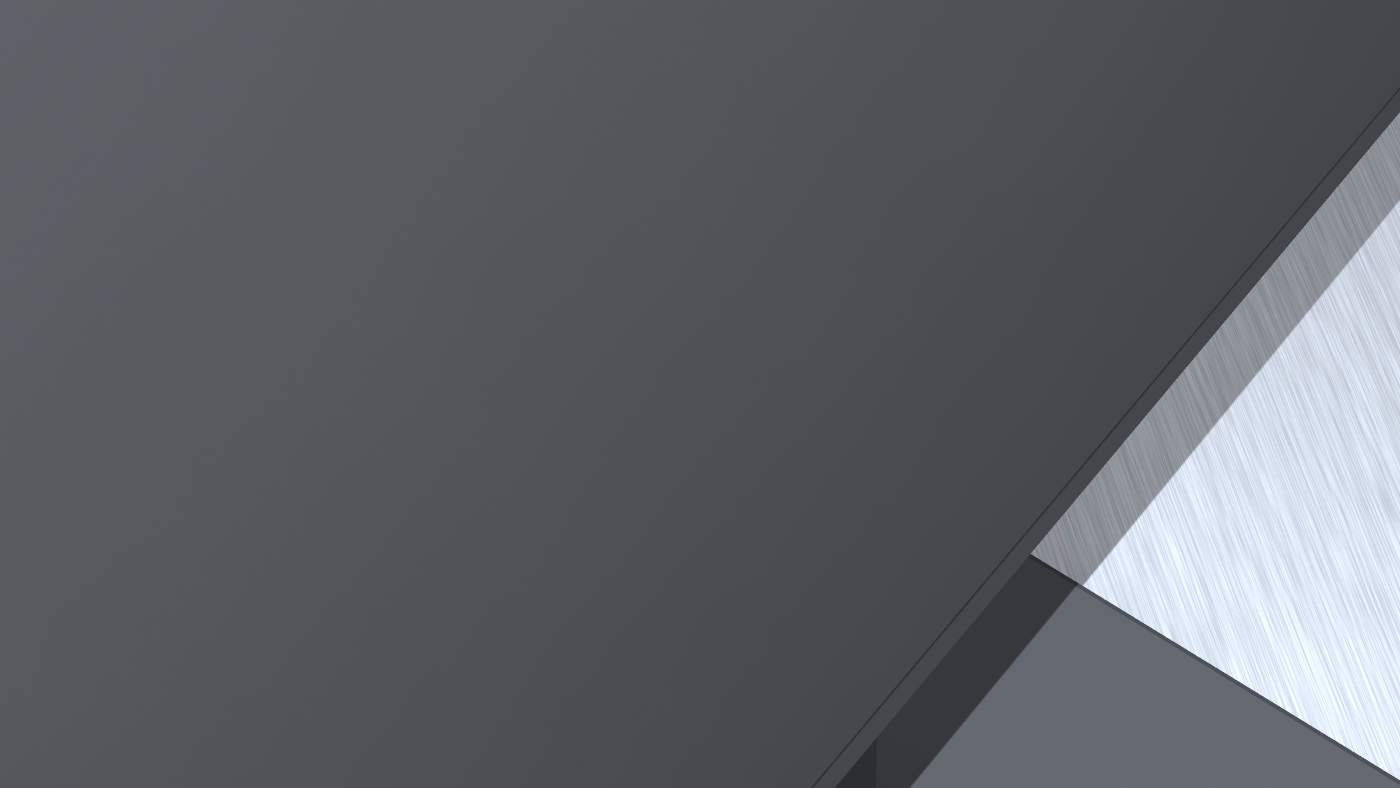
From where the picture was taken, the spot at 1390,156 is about 29.8 inches away.
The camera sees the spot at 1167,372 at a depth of 23.2 inches.
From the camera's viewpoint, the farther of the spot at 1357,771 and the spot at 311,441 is the spot at 1357,771.
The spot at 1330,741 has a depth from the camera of 26.2 inches.
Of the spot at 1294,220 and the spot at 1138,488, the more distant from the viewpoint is the spot at 1138,488.
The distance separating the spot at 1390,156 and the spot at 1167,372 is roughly 7.4 inches.
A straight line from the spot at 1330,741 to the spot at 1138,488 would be 2.8 inches long.
